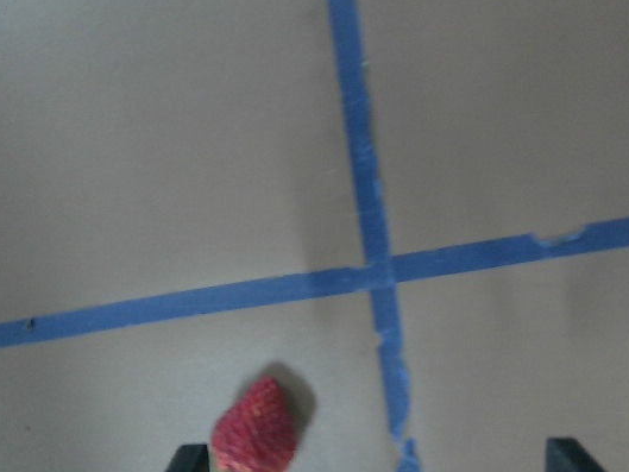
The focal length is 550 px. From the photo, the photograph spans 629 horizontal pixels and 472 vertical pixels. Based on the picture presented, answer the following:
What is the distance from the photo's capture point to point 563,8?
0.18m

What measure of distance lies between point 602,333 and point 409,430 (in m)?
0.08

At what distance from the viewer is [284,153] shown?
0.648ft

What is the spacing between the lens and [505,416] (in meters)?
0.20

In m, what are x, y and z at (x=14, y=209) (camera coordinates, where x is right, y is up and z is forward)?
(-0.114, 0.010, 0.215)

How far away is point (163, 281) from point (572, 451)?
0.15m

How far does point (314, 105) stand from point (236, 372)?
103 millimetres

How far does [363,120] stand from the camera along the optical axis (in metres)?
0.19

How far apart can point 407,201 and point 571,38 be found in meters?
0.07

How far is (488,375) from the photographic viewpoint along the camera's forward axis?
19.5cm

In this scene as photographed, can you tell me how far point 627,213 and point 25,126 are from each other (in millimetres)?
217

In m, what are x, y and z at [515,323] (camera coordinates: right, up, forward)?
(0.071, -0.031, 0.192)

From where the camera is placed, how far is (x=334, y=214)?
0.20 meters

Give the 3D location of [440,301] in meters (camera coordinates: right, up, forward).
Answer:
(0.045, -0.023, 0.195)

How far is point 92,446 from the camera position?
0.725ft

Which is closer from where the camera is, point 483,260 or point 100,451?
point 483,260

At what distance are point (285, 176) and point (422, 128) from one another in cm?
5.0

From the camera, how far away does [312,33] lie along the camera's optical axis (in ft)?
0.63

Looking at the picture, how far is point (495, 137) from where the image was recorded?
0.612 feet

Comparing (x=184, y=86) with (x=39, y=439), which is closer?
(x=184, y=86)

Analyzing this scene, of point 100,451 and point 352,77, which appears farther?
point 100,451
